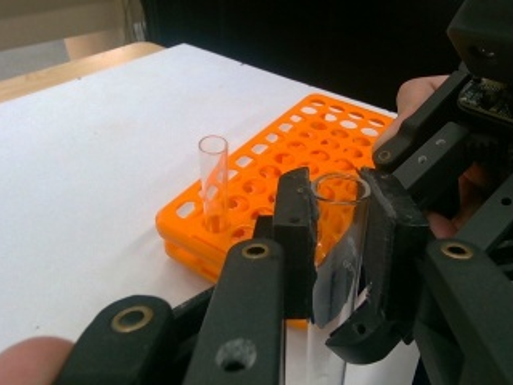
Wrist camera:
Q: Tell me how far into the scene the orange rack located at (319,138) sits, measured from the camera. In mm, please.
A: About 321 mm from the camera.
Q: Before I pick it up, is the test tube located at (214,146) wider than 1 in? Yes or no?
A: No.
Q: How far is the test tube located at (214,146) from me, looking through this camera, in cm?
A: Close to 17.9 cm.
